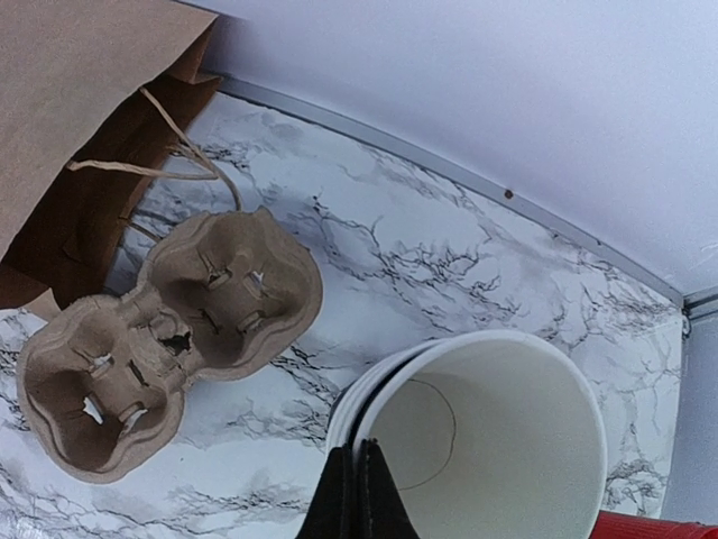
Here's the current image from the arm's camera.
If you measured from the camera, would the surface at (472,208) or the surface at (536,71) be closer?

The surface at (536,71).

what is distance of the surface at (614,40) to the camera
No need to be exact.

Roughly 0.19 metres.

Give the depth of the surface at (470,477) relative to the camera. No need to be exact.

Roughly 0.13 metres.

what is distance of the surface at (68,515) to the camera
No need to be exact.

Roughly 0.19 metres.

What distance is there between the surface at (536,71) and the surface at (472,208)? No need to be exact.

Roughly 0.14 metres.

